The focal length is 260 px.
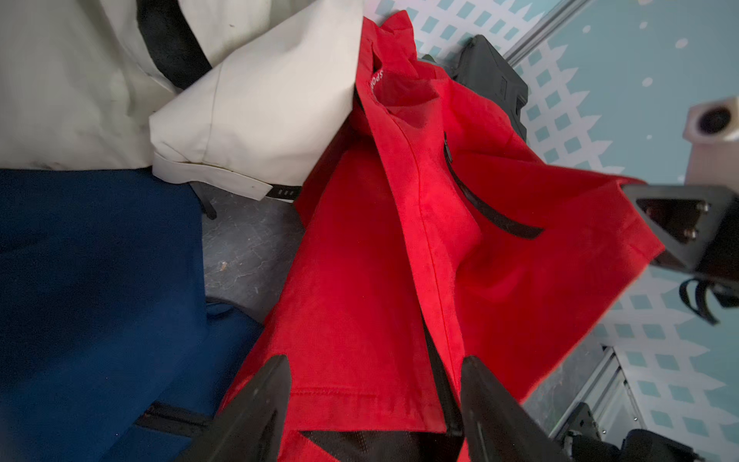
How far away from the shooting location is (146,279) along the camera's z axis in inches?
6.61

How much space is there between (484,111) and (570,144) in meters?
0.496

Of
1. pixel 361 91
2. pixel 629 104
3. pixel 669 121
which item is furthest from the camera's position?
pixel 629 104

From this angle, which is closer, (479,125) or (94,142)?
(94,142)

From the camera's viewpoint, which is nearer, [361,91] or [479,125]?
[361,91]

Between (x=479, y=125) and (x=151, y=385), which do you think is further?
(x=479, y=125)

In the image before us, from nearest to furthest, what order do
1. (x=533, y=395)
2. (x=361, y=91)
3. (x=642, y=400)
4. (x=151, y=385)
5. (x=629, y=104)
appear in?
(x=151, y=385) → (x=361, y=91) → (x=533, y=395) → (x=629, y=104) → (x=642, y=400)

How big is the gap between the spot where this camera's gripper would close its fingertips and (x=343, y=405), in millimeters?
72

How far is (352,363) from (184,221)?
173mm

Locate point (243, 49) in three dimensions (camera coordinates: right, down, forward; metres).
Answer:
(-0.095, -0.119, 0.188)

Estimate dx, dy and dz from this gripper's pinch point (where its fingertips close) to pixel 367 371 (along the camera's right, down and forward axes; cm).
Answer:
(-0.4, 3.5, 6.5)

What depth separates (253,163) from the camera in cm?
23.0

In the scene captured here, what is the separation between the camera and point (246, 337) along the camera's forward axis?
239 millimetres

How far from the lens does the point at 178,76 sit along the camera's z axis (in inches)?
8.12

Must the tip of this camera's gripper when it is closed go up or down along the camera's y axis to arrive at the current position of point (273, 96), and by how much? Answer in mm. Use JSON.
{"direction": "up", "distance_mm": 144}

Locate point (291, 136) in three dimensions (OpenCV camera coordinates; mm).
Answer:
(-71, -72, 228)

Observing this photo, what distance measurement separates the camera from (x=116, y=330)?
148mm

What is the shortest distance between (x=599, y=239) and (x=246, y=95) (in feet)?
0.944

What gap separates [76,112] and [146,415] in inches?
7.61

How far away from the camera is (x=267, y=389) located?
78 mm

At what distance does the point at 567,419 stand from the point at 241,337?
575 mm

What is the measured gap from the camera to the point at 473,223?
0.776ft

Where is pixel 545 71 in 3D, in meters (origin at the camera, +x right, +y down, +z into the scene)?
(0.440, -0.364, 0.657)

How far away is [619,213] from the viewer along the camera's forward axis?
199 mm

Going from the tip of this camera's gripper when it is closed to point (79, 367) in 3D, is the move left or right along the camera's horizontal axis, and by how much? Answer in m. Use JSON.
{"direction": "left", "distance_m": 0.150}

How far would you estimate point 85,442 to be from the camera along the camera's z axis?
0.440ft

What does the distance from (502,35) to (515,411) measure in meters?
0.789
